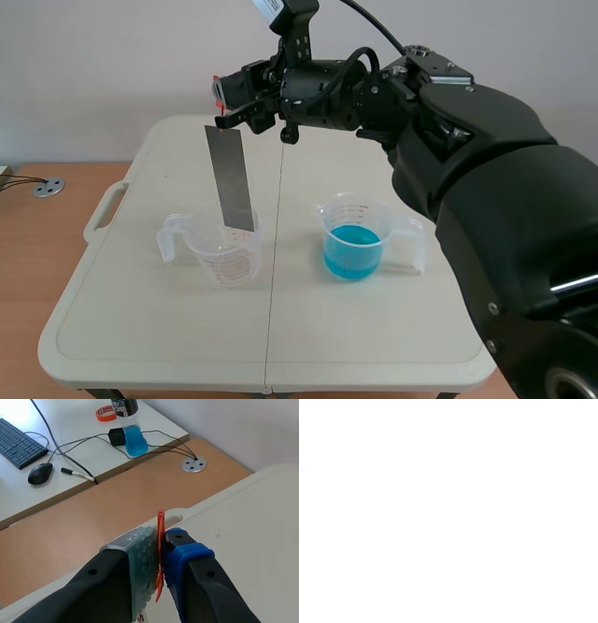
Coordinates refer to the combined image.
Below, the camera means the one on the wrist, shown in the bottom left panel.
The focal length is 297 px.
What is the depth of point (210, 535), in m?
0.419
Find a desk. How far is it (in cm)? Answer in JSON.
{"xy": [19, 504], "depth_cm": 84.5}
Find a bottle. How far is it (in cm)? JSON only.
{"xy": [128, 416], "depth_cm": 85.5}
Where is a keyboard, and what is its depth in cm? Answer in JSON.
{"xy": [15, 443], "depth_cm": 106.2}
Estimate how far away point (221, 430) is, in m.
0.870
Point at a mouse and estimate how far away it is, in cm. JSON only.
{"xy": [40, 474], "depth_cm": 90.0}
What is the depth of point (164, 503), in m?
0.793
